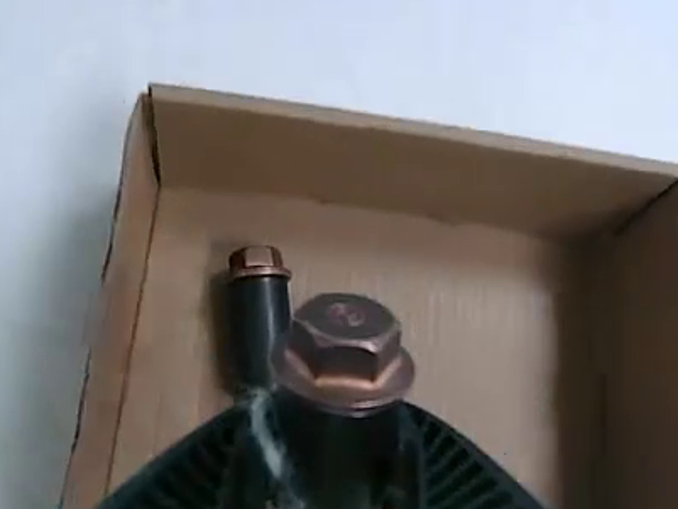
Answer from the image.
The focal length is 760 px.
Euclidean distance the sleeved bolt near 342,352 to the open cardboard box near 410,158 - 12.9 centimetres
the sleeved bolt near 342,352 camera depth - 11.1 centimetres
farther from lens, the spot at pixel 325,357 or the open cardboard box near 410,158 - the open cardboard box near 410,158
depth reading for the spot at pixel 125,163 - 20.5 centimetres
sensor-to-spot at pixel 433,213 distance - 26.1 centimetres
the spot at pixel 354,129-the spot at pixel 310,24 closer to camera - the spot at pixel 354,129
